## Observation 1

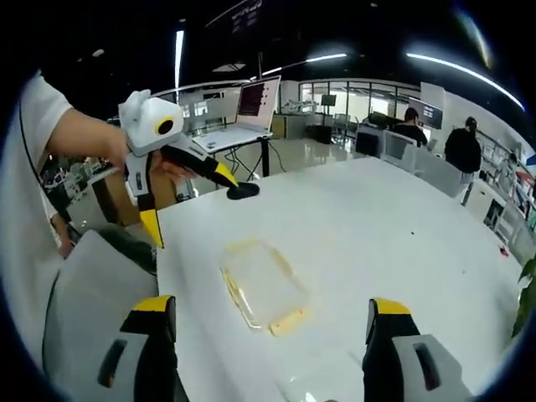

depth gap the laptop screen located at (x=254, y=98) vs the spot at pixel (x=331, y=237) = 27 centimetres.
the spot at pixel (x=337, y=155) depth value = 351 centimetres.
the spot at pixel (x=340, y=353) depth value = 18 centimetres.
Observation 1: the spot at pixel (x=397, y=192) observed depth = 56 centimetres.
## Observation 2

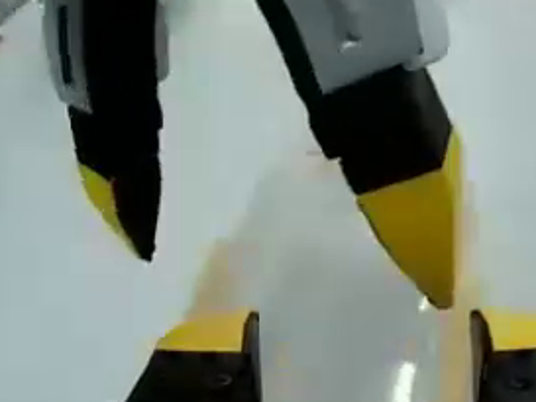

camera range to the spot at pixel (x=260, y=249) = 27 centimetres.
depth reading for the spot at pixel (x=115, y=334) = 27 centimetres.
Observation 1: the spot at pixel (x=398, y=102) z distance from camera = 328 centimetres.
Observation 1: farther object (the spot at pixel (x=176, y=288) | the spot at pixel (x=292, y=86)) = The spot at pixel (x=292, y=86).
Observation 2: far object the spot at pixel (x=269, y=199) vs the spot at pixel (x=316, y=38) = The spot at pixel (x=269, y=199).
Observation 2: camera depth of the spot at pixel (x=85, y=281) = 30 centimetres.
